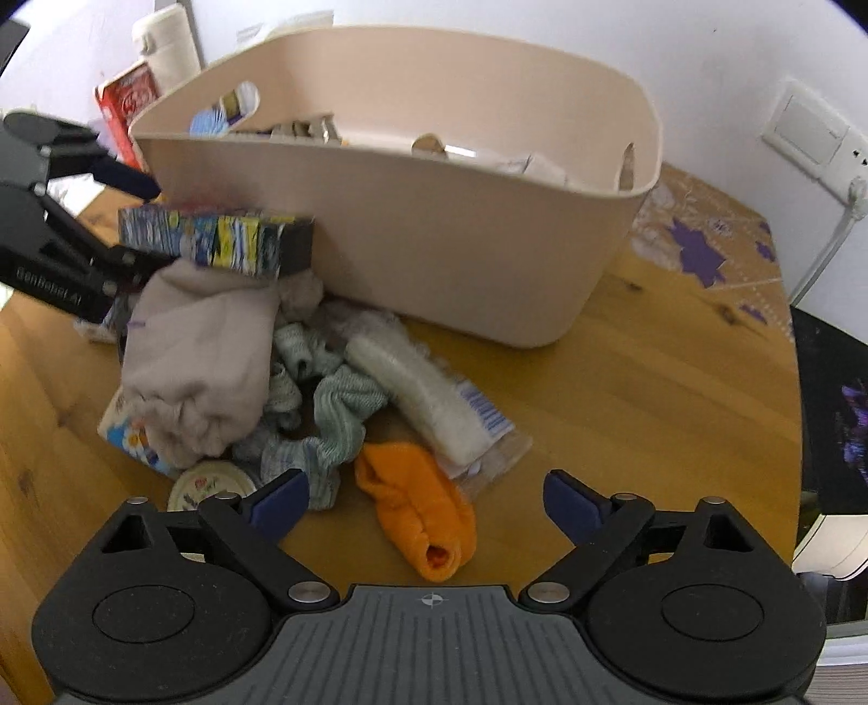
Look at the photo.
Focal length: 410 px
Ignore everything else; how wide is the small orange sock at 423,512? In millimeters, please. roughly 34 mm
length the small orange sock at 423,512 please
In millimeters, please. roughly 64 mm
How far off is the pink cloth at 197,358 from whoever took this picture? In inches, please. roughly 5.6 in
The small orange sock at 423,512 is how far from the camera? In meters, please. roughly 0.160 m
